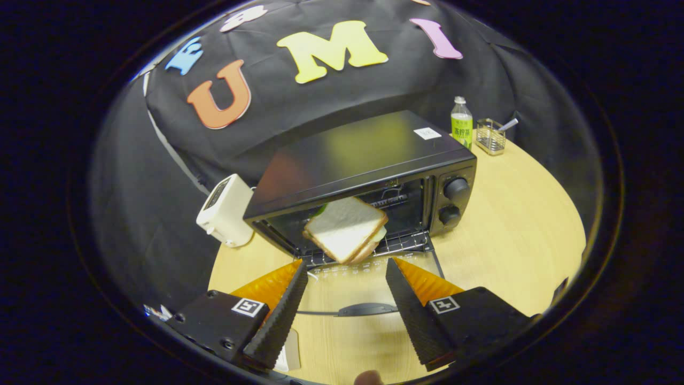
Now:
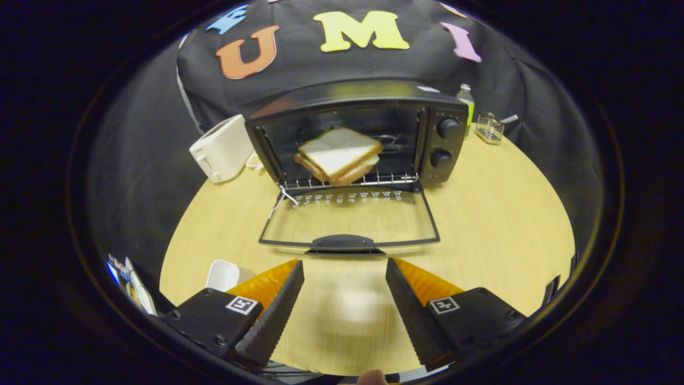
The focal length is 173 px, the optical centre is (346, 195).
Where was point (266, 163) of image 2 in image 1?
[276, 245]
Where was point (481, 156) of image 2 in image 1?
[487, 173]
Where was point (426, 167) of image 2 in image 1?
[435, 223]
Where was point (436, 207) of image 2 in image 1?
[447, 250]
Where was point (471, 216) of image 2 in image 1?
[482, 257]
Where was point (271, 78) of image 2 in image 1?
[254, 123]
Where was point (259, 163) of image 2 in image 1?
hidden
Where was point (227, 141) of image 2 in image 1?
[231, 210]
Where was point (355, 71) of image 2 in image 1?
[338, 103]
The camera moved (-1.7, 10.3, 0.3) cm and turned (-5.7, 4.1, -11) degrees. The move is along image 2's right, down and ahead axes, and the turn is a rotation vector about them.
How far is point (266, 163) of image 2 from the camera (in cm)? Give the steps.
Match in image 1: (276, 245)
Lens distortion: too large to triangulate
Depth by eye ≈ 25.7 cm
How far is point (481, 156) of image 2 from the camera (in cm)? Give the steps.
Match in image 1: (487, 173)
Lens distortion: too large to triangulate
Depth by eye ≈ 36.2 cm
